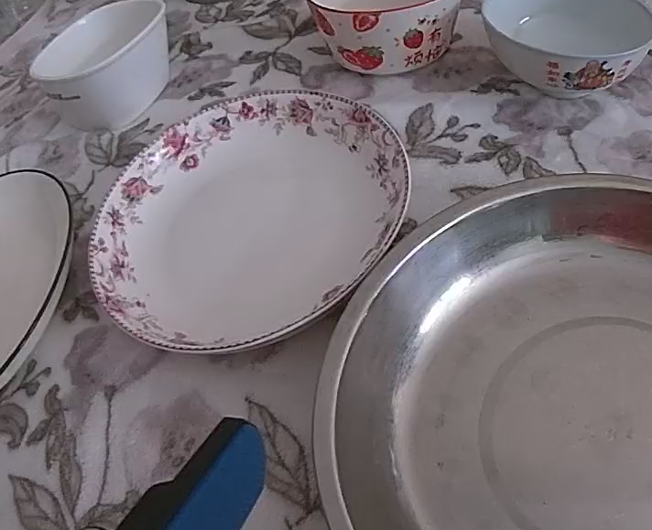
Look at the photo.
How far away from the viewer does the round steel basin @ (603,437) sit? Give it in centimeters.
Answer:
20.2
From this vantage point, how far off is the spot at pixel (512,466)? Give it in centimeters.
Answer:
20.5
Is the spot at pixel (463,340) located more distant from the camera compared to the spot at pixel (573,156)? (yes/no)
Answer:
No
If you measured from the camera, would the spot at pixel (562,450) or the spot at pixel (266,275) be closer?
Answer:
spot at pixel (562,450)
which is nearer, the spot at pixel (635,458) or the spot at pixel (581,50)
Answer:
spot at pixel (635,458)
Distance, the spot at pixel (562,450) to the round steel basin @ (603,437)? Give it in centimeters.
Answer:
1.8
